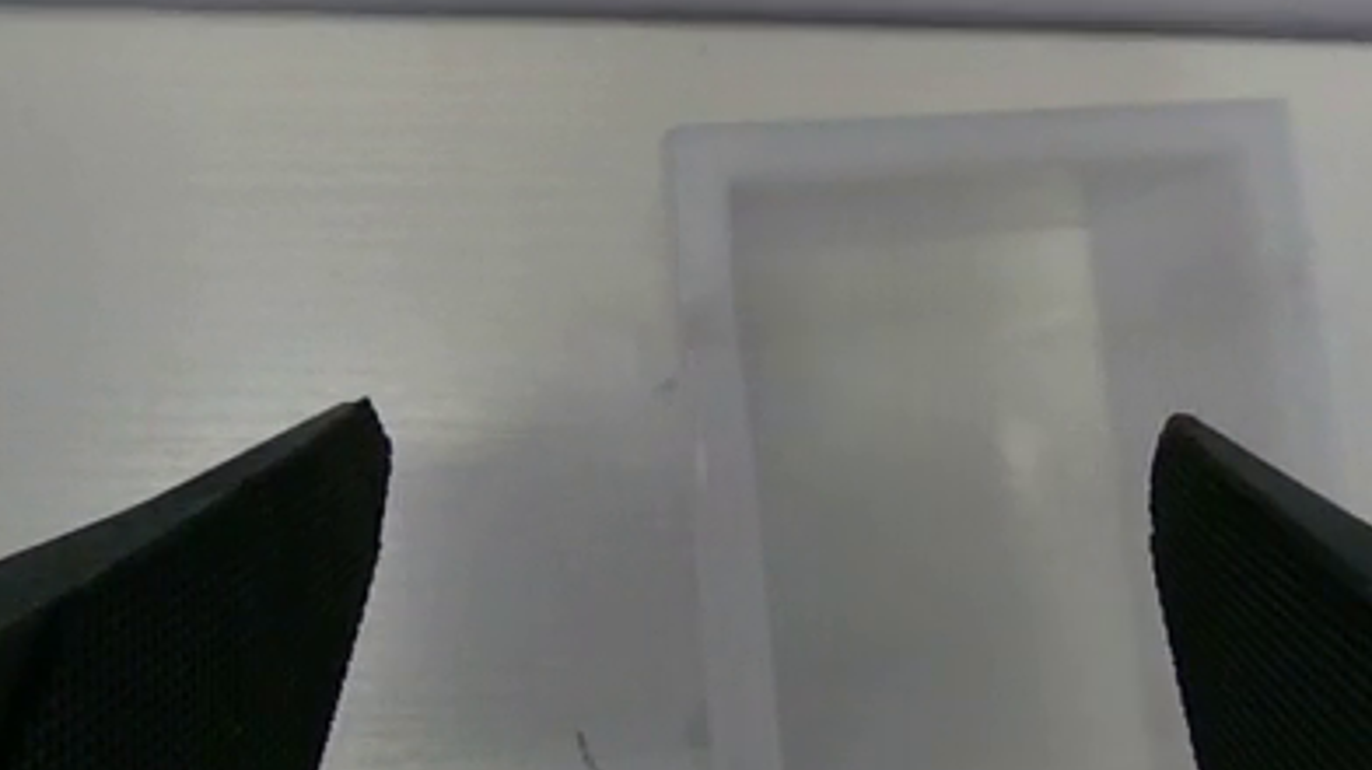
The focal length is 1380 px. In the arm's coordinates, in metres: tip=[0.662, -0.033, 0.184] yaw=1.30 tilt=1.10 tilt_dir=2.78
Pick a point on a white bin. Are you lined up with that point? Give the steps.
White bin: pixel (974, 516)
Where the gripper would land if lowered straight down: (692, 477)
Gap right in the image ≈ 0.070 m
Gap up in the image ≈ -0.002 m
Image right, in the arm's axes = (cos(yaw), sin(yaw)) = (cos(1.30), sin(1.30)) = (0.267, 0.964)
Image up, in the arm's axes = (-sin(yaw), cos(yaw)) = (-0.964, 0.267)
Move = gap right * image right + gap up * image up = 0.070 * (0.267, 0.964) + (-0.002) * (-0.964, 0.267) = (0.021, 0.067) m
Target = tip + move = (0.662, -0.033) + (0.021, 0.067) = (0.683, 0.034) m
Distance to move = sqrt(0.021^2 + 0.067^2) = 0.070 m
Lined up (within 0.02 m)? 0.070 >= 0.02, so no
